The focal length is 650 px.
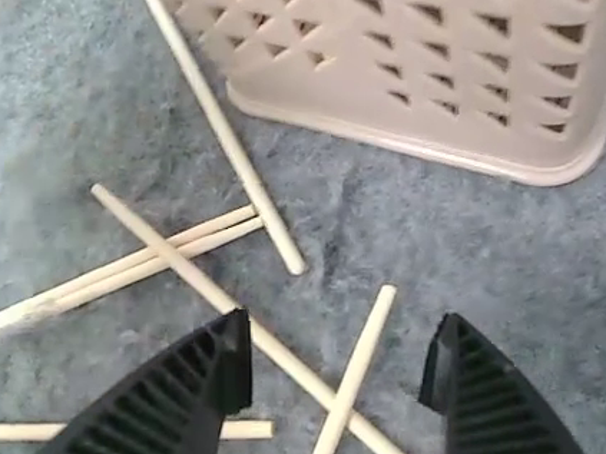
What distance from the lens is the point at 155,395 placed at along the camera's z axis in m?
0.106

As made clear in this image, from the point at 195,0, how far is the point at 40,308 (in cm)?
14.5

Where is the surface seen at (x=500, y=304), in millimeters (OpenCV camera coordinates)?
(61, 24, 206)

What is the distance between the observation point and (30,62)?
312 millimetres

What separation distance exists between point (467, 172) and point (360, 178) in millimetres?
37

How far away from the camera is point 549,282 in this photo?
20.3 centimetres

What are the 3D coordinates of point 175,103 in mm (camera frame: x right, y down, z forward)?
(-54, -52, 273)

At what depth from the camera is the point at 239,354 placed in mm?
125

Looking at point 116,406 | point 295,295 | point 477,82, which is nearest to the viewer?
point 116,406

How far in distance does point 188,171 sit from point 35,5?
14.3 cm

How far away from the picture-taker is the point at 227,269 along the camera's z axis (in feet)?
0.786

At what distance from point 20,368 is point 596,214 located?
21.9 cm

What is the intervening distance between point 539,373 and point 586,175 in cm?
6.4

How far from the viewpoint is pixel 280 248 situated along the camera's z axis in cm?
23.2

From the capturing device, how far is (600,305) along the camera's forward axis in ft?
0.645

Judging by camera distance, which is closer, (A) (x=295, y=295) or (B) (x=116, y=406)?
(B) (x=116, y=406)

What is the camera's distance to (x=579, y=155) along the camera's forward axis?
0.209 metres

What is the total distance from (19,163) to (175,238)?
98mm

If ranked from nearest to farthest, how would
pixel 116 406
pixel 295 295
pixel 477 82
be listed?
pixel 116 406
pixel 477 82
pixel 295 295

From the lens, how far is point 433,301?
0.696 feet

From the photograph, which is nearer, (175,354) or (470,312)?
(175,354)

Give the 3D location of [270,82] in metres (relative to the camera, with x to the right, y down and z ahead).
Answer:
(-0.012, -0.051, 0.231)

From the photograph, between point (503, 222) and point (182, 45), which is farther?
point (182, 45)
